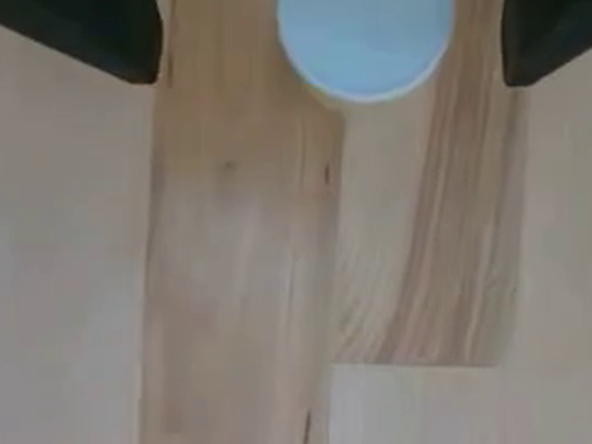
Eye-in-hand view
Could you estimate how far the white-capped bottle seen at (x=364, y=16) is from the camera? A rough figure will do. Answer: 101 mm.
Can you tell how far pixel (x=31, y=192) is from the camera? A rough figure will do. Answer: 167 mm.
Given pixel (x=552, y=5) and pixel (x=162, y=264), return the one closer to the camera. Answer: Pixel (x=552, y=5).
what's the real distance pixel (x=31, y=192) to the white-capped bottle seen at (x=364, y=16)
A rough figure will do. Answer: 99 mm.
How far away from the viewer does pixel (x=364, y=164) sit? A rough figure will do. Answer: 163 mm.
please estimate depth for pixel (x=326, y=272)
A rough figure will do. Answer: 165 mm.
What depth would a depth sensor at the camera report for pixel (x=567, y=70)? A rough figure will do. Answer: 159 mm.
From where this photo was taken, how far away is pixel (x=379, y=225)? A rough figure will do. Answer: 164 mm.
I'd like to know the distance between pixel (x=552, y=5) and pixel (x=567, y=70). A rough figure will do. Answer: 90 mm.
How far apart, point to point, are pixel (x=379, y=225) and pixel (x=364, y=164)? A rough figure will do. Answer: 15 mm.
